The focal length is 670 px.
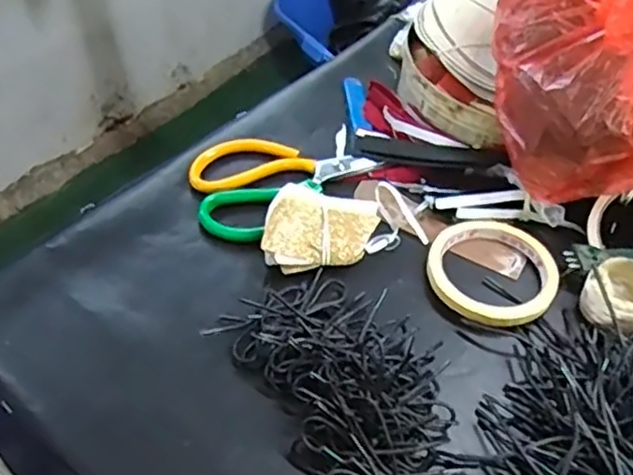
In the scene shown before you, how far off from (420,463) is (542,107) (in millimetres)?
258

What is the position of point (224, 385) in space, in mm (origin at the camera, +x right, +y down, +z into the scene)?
(-60, 98, 446)

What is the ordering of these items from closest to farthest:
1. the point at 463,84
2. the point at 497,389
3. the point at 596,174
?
the point at 497,389 < the point at 596,174 < the point at 463,84

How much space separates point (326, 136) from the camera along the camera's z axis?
2.016 ft

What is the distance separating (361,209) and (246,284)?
10.5 centimetres

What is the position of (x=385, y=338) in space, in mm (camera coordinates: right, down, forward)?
(46, 67, 451)

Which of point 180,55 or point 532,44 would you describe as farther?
point 180,55

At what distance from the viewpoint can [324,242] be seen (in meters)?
0.498

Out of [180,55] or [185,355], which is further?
[180,55]

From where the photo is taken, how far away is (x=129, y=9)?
55.94 inches

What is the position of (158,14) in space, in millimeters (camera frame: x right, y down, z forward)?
(-348, -491, 1488)

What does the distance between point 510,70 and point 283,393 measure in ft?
0.932

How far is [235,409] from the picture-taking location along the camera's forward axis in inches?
17.15

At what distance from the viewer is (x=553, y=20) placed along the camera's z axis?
18.81 inches

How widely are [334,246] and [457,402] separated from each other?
0.142m

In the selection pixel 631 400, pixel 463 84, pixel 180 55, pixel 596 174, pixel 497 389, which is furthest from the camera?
pixel 180 55

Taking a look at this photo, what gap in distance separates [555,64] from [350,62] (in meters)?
0.252

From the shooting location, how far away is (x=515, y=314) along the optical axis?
0.472 meters

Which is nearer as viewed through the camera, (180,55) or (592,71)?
(592,71)

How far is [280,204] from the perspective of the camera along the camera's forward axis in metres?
0.508

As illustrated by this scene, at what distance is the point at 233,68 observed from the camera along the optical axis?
68.32 inches

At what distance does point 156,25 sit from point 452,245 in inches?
46.89

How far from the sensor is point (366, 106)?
0.615m
